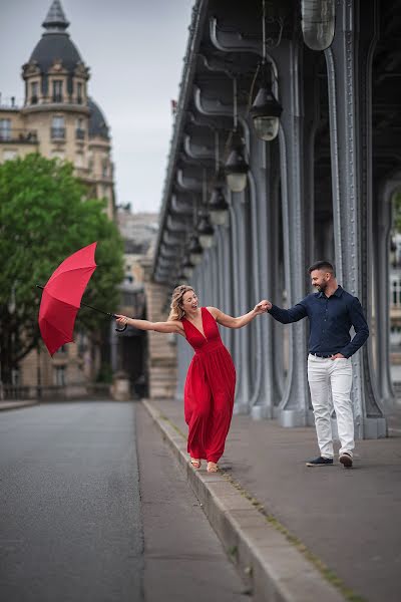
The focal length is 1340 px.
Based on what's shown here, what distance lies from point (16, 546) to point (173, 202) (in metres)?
34.3

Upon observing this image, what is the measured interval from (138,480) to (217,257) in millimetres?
28105

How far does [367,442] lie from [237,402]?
14381mm

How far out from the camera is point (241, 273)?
2928cm

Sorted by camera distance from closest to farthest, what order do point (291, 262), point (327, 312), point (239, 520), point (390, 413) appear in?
point (239, 520) → point (327, 312) → point (291, 262) → point (390, 413)

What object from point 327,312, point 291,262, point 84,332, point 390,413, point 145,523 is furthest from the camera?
point 84,332

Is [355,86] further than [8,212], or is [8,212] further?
[8,212]

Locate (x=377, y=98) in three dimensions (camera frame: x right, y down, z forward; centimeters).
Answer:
(325, -371, 2467)

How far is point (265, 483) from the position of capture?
10.3m

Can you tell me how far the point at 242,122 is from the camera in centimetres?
2594

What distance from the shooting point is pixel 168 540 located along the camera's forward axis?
8766 mm

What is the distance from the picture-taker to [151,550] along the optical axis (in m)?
8.30

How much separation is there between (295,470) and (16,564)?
4.18 meters

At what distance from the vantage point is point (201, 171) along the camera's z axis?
3566cm

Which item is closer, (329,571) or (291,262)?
(329,571)

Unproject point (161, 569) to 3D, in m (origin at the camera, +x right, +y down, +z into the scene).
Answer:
(-0.22, 1.51, 7.57)

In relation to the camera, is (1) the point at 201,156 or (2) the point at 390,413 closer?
(2) the point at 390,413

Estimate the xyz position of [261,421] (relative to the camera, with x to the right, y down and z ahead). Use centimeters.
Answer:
(103, 206, 2284)

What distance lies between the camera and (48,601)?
6.54m

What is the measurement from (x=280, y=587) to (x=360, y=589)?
0.34 meters

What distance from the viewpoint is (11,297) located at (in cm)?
6475

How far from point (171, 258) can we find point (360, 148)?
50537mm

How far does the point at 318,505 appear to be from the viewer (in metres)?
8.66
